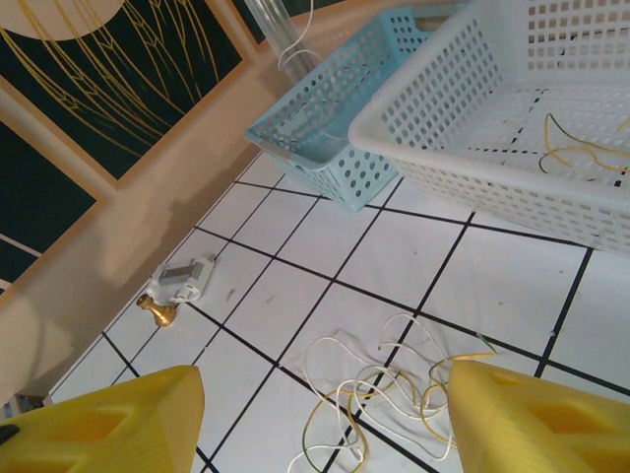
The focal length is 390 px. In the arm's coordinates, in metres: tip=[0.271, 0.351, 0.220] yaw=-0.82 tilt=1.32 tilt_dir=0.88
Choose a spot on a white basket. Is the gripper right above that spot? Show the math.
White basket: at (456, 118)
Where the gripper would land: below the image
Offset right in the image ≈ 0.086 m
Offset up in the image ≈ 0.356 m
Image right, in the arm's axes = (cos(yaw), sin(yaw)) = (cos(-0.82), sin(-0.82)) = (0.682, -0.731)
Image up, in the arm's axes = (-sin(yaw), cos(yaw)) = (0.731, 0.682)
Move = offset right × image right + offset up × image up = 0.086 × (0.682, -0.731) + 0.356 × (0.731, 0.682) = (0.319, 0.180) m
New position = tip + move = (0.271, 0.351) + (0.319, 0.180) = (0.590, 0.531) m
Distance to move = √(0.319² + 0.180²) = 0.366 m
Lined up (within 0.02 m)? 0.366 ≥ 0.02, so no
